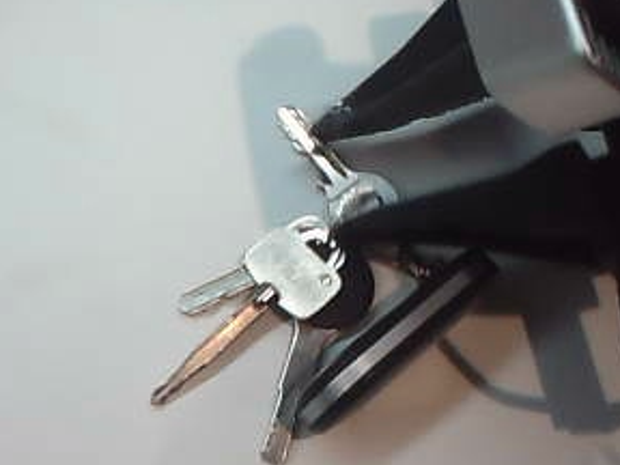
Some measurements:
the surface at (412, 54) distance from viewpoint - 26.2cm
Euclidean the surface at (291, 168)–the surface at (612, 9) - 14.8cm
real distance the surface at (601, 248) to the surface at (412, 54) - 7.3cm
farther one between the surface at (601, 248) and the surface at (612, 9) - the surface at (601, 248)
